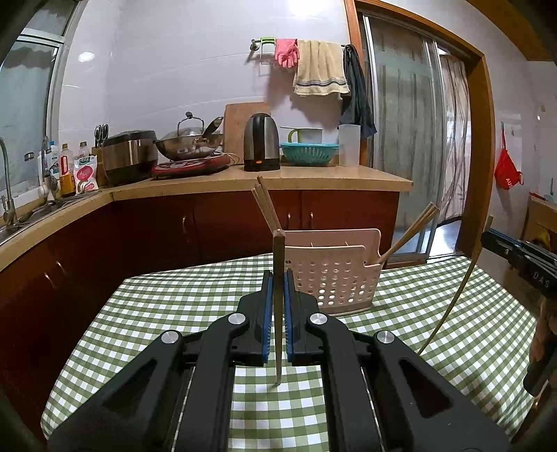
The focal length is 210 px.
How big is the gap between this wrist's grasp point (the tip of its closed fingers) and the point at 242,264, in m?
0.454

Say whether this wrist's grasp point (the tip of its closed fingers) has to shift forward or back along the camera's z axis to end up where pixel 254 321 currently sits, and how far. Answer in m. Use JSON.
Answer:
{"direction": "back", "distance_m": 0.054}

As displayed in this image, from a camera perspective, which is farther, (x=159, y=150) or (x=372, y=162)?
(x=372, y=162)

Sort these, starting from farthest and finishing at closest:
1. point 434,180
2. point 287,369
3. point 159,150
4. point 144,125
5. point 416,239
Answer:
point 416,239 > point 434,180 > point 144,125 > point 159,150 > point 287,369

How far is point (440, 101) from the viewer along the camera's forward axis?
112.2cm

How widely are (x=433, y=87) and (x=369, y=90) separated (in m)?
0.653

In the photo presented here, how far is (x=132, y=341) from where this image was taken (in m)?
0.274

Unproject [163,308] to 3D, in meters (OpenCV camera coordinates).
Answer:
(-0.235, 0.172, 0.368)

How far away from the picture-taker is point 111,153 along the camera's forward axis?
68.5cm

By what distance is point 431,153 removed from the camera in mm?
1368

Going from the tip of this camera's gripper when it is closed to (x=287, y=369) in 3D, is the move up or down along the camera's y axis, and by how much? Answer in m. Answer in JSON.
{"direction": "down", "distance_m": 0.175}

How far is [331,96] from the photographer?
105.8 centimetres

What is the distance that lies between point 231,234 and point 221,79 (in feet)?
3.063

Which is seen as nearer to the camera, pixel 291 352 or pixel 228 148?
pixel 291 352

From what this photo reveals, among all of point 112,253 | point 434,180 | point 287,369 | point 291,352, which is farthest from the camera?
point 434,180

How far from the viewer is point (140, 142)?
2.486ft

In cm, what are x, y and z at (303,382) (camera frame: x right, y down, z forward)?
(3.4, 21.8, 23.6)

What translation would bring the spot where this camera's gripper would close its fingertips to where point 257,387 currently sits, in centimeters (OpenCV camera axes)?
(-2.9, 18.7, 9.8)

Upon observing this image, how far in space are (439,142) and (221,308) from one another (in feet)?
6.050

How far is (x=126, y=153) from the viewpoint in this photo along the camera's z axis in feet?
2.361

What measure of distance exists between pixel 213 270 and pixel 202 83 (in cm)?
109.6

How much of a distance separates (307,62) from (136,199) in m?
1.064

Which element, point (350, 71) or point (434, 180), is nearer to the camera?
point (350, 71)

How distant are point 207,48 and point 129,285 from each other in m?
1.321

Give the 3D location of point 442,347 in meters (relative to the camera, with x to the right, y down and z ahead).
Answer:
(0.284, 0.212, 0.241)

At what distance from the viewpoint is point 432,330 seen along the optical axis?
282 mm

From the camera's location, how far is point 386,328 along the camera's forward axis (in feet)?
1.027
